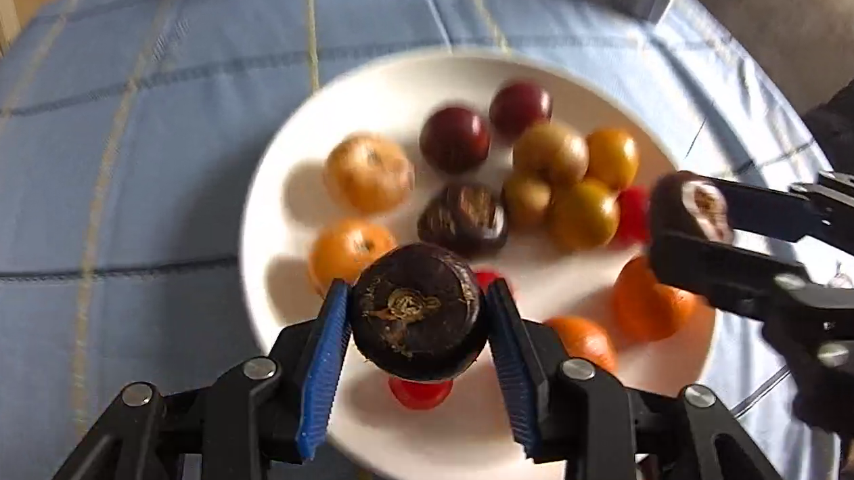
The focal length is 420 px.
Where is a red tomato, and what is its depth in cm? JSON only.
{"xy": [421, 397], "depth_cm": 15.2}
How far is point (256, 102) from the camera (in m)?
0.272
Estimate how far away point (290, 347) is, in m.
0.089
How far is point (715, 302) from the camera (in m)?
0.093
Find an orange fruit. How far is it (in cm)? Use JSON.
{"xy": [650, 311], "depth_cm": 17.1}
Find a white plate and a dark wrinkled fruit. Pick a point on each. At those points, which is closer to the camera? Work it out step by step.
White plate: pixel (458, 452), depth ≈ 15.0 cm
Dark wrinkled fruit: pixel (417, 323), depth ≈ 10.5 cm
Compare the depths: 10.5 < 15.0
Closer to the camera: dark wrinkled fruit
